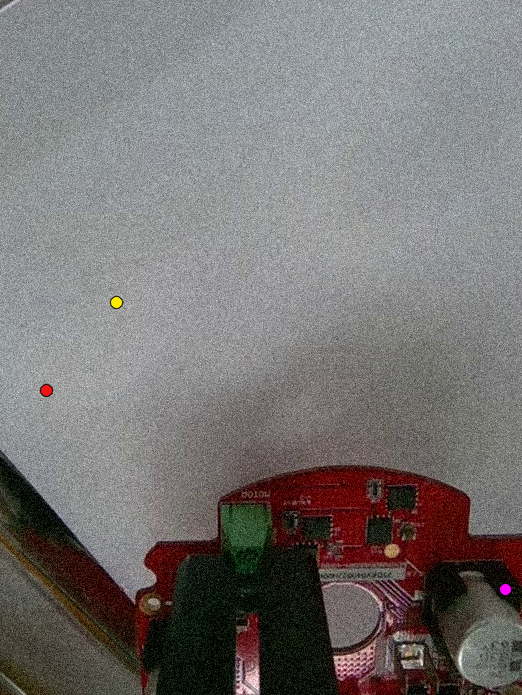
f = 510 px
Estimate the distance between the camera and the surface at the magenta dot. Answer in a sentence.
That's 12.1 centimetres.
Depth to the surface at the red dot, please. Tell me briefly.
Estimated at 13.0 centimetres.
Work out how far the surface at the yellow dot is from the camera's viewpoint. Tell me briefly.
12.7 centimetres or so.
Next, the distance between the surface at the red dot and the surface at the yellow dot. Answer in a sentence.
It comes to 2.9 centimetres.
